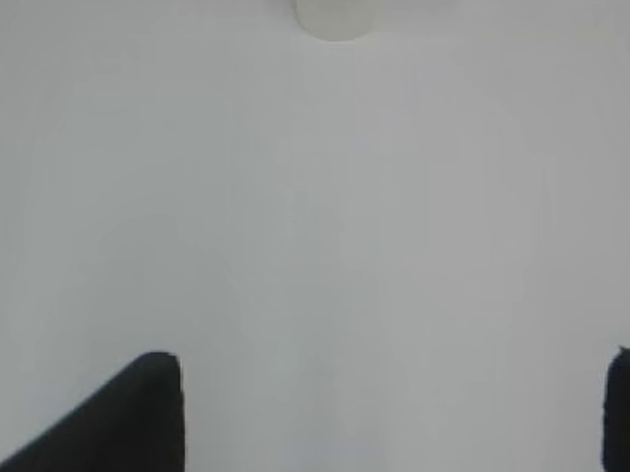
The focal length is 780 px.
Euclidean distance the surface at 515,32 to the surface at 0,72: 331 mm
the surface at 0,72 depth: 491 mm
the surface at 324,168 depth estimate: 454 mm
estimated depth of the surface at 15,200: 437 mm
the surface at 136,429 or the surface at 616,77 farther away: the surface at 616,77
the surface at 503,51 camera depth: 515 mm
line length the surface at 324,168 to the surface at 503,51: 159 mm
